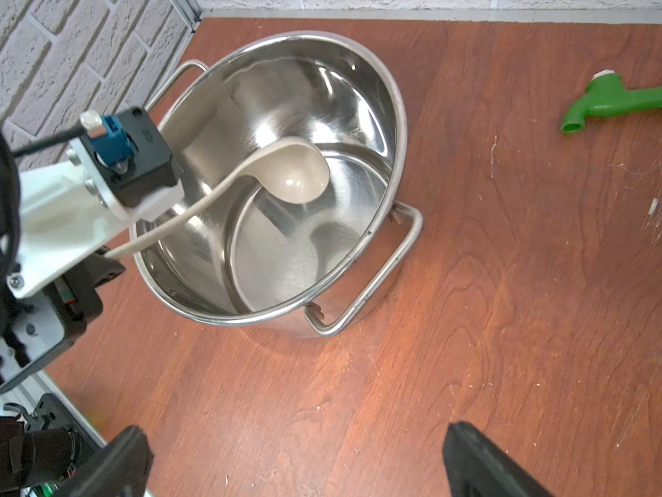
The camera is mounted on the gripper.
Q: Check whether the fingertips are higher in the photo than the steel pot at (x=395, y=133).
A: No.
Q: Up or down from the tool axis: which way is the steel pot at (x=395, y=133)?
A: It's up in the gripper's frame.
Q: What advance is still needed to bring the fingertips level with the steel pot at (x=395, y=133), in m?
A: 0.210m ahead.
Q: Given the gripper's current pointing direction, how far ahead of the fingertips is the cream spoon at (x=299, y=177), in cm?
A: The cream spoon at (x=299, y=177) is 29.9cm ahead.
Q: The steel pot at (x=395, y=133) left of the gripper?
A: no
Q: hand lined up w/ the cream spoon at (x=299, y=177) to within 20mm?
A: yes
